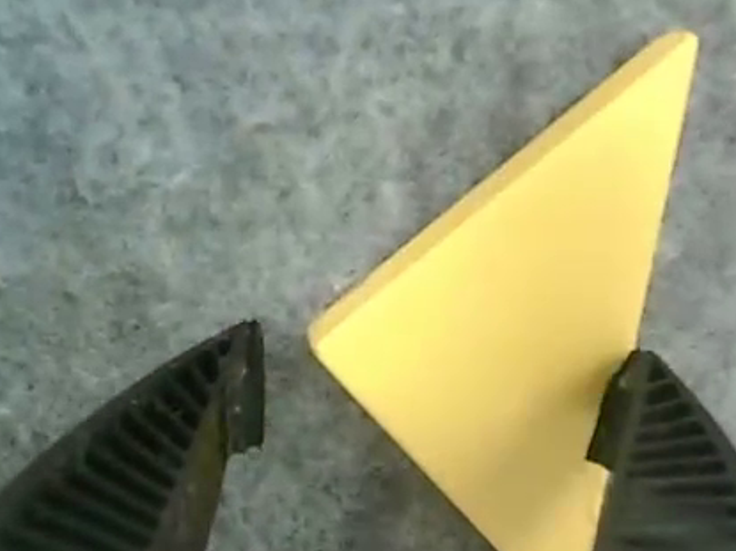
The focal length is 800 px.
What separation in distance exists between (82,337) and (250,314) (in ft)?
0.09

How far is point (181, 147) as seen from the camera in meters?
0.13

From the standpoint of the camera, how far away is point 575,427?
15.2cm

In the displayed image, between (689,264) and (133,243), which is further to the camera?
(689,264)

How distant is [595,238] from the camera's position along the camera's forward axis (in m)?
0.14

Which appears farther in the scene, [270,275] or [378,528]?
[378,528]

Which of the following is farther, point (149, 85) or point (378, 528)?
point (378, 528)

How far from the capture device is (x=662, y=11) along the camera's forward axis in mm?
142

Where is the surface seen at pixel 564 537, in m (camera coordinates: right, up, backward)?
(0.036, -0.048, -0.157)

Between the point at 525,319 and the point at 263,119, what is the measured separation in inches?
2.23

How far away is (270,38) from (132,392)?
60mm

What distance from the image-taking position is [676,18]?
143 mm

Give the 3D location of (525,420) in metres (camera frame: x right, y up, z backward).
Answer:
(0.028, -0.025, -0.149)

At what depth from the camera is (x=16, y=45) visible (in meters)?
0.12

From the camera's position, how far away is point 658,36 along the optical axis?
0.14 metres

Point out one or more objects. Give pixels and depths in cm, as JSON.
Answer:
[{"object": "yellow triangle", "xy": [531, 330], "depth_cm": 14.4}]

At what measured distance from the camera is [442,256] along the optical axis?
0.14 m

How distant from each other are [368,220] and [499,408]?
40mm
